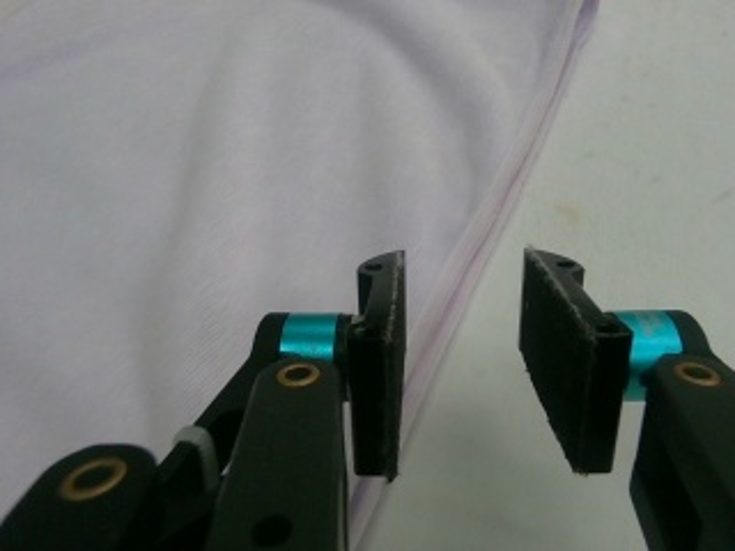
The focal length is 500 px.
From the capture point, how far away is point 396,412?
3.23 inches

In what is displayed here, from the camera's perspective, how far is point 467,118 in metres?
0.21

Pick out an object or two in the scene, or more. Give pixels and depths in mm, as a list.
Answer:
- towel (189, 182): 215 mm

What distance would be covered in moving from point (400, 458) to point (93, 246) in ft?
0.48

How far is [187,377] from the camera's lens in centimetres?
15.6

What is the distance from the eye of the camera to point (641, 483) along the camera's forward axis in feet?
0.22

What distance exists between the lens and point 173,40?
11.86 inches

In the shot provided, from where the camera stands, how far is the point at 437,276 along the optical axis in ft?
0.53

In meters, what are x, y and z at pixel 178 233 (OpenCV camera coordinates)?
(-0.071, -0.016, 0.197)

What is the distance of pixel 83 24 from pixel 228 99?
0.16m

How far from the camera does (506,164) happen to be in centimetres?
19.0

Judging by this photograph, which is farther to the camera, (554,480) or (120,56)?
(120,56)

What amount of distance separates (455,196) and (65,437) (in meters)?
0.14

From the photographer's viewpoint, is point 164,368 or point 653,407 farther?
point 164,368

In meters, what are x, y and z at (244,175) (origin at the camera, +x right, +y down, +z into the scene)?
(-0.050, -0.041, 0.211)

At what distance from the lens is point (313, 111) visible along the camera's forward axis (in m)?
0.23

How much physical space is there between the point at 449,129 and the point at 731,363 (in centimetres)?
13.5

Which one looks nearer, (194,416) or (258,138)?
(194,416)
